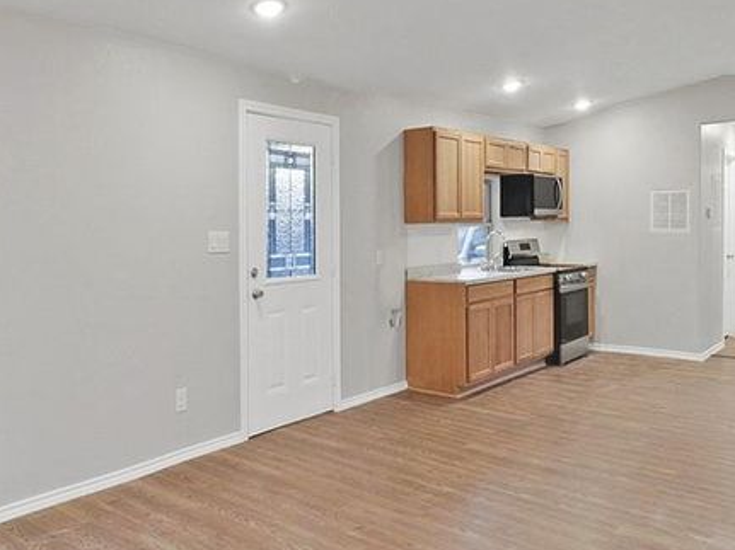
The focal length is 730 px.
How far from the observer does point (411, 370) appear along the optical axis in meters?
6.02

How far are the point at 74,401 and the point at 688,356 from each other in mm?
5721

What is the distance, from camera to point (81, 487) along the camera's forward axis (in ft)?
12.5

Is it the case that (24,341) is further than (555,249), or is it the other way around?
(555,249)

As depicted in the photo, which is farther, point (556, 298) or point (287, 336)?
point (556, 298)

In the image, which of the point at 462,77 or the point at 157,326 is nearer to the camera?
the point at 157,326

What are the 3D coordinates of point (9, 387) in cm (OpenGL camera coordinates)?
(-168, -52, -346)

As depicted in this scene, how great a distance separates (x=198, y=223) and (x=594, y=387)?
358cm

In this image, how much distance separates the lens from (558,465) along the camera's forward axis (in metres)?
4.31

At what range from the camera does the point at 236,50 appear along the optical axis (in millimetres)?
4229

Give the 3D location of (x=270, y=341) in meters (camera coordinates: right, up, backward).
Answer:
(-0.64, -0.42, -4.86)

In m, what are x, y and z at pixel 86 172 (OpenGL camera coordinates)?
(-1.44, 0.53, -3.67)

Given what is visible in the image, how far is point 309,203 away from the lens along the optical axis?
5.14 m

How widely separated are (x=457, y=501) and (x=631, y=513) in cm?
81

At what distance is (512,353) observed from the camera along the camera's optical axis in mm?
6289

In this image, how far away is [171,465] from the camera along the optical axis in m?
4.23

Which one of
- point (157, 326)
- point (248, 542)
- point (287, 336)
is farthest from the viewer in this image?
point (287, 336)

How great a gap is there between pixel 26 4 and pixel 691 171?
19.9 feet

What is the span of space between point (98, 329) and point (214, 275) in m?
0.82

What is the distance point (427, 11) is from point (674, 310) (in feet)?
15.1

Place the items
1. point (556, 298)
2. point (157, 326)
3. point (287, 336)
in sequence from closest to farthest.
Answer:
1. point (157, 326)
2. point (287, 336)
3. point (556, 298)

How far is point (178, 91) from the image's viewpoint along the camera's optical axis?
162 inches

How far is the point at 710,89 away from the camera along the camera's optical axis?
271 inches
